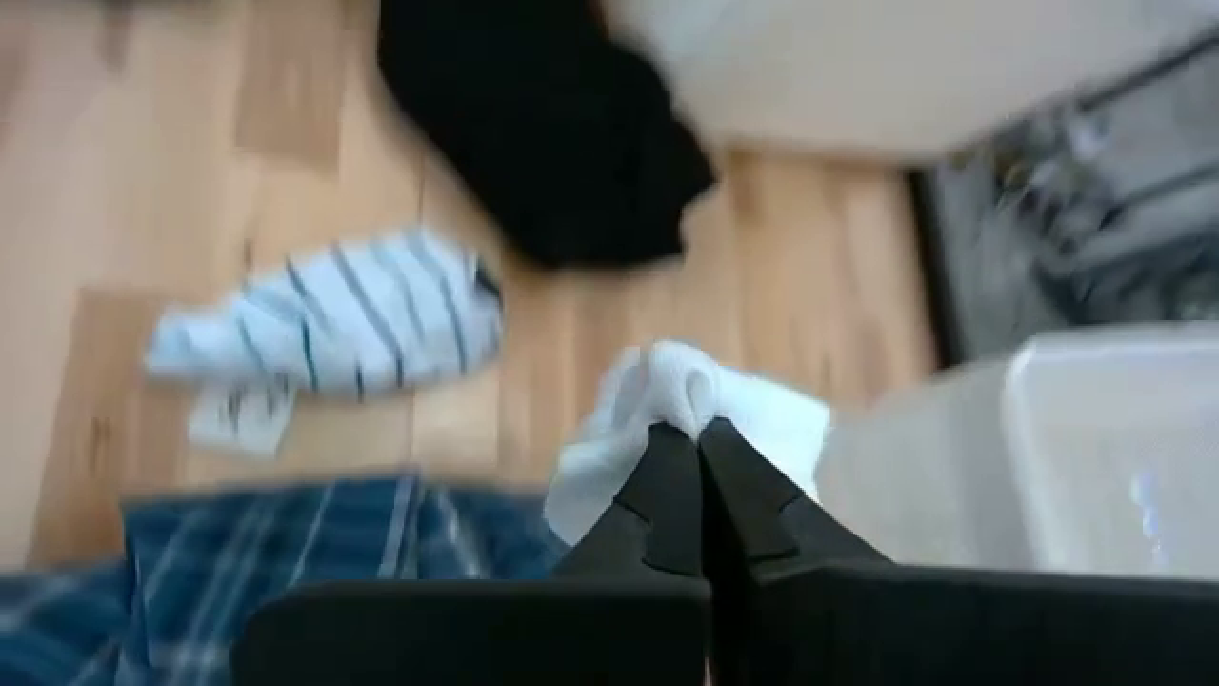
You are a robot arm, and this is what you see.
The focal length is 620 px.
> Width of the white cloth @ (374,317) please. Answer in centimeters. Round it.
6cm
